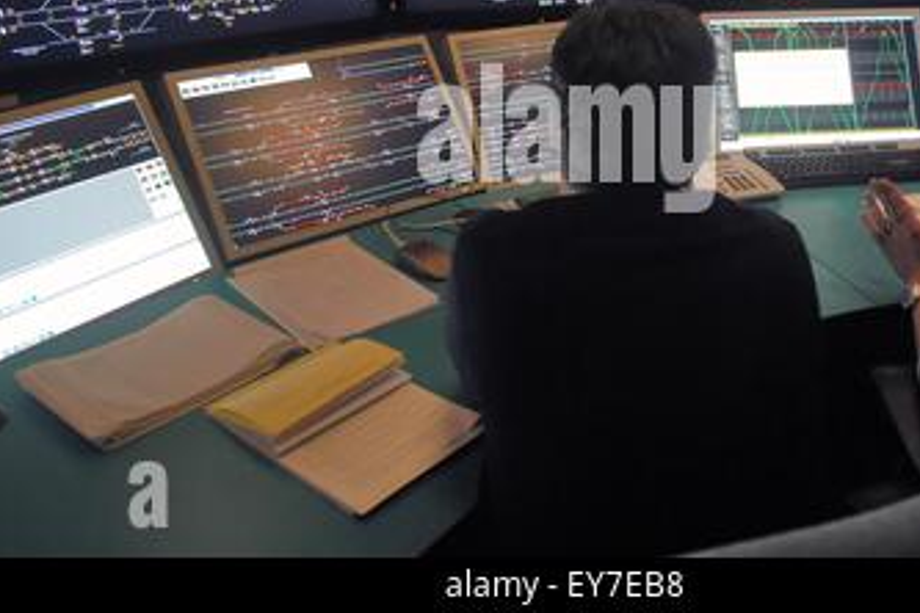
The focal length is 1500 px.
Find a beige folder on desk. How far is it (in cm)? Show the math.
Position in the image: (156, 371)
Edges: (42, 404), (285, 335)
Span in pixels = sqrt((285 - 42)^2 + (404 - 335)^2) = 253 px
Actual span: about 31.4 cm
Distance = focal length * actual span / span in pixels = 1500 * 31.4 / 253 = 186.2 cm
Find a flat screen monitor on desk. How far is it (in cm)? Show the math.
Position in the image: (316, 142)
Edges: (192, 156), (457, 122)
Span in pixels = sqrt((457 - 192)^2 + (156 - 122)^2) = 267 px
Actual span: about 39.2 cm
Distance = focal length * actual span / span in pixels = 1500 * 39.2 / 267 = 220.2 cm
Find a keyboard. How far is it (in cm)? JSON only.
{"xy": [855, 167], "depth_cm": 247.5}
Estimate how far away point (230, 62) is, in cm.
220.0
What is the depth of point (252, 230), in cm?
214.7
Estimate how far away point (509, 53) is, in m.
2.41
